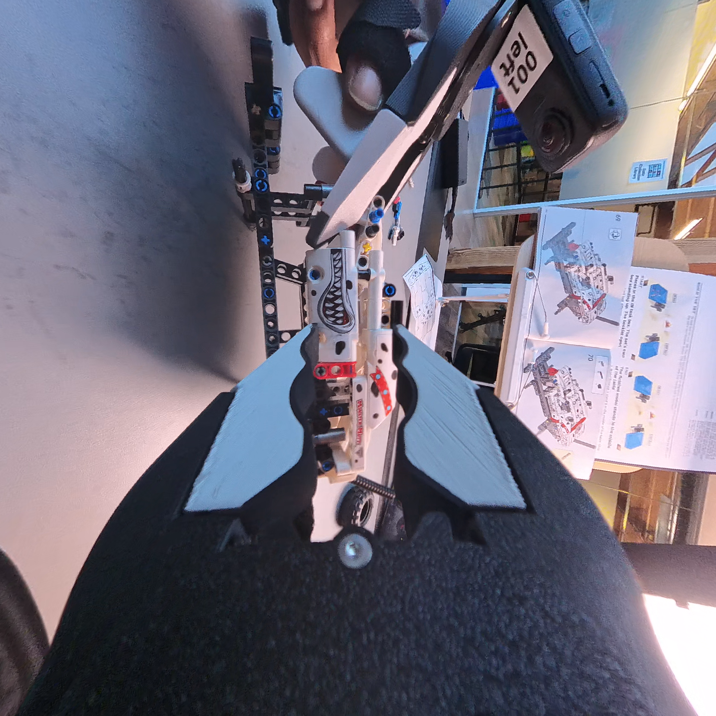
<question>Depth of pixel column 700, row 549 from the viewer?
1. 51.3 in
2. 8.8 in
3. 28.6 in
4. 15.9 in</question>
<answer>4</answer>
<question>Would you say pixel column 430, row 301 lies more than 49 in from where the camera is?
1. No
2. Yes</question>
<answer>1</answer>
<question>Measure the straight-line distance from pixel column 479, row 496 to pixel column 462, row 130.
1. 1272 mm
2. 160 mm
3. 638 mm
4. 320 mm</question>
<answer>3</answer>
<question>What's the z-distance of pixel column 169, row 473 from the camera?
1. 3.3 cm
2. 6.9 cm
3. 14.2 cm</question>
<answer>2</answer>
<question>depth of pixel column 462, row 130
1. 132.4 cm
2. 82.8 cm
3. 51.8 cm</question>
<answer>3</answer>
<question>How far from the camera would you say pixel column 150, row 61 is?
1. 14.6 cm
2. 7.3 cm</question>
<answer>1</answer>
